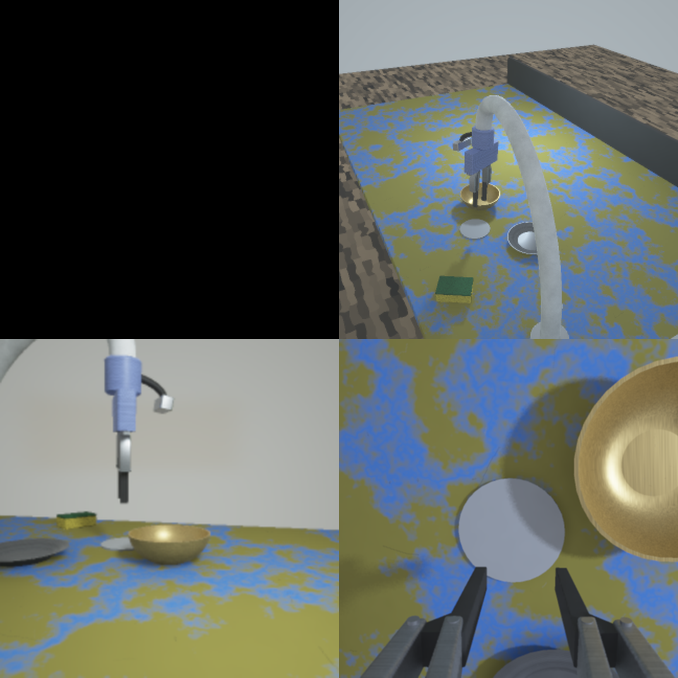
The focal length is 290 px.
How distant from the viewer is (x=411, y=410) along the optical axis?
0.262 m

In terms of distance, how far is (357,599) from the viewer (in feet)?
1.004

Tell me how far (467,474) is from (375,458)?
0.282ft

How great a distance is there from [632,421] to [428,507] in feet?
0.629

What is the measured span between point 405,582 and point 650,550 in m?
0.225

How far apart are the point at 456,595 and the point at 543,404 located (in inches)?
7.62

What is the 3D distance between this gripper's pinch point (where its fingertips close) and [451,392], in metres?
0.170

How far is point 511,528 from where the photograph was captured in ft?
0.863

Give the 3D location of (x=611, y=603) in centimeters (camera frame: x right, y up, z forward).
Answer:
(9.5, -8.8, 26.5)

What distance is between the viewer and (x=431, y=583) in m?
0.290

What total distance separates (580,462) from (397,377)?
0.568 ft

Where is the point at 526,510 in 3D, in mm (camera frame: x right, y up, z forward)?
(16, -2, 258)

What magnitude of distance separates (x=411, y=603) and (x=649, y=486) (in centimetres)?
24.8

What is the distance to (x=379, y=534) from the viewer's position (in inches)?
11.36

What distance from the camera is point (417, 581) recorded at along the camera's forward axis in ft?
0.958

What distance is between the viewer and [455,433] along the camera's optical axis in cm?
25.9

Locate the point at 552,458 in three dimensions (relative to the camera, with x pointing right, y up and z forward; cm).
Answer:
(3.8, 4.3, 25.0)

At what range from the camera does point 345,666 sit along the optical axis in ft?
1.062

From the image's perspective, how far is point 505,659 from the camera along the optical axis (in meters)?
0.293
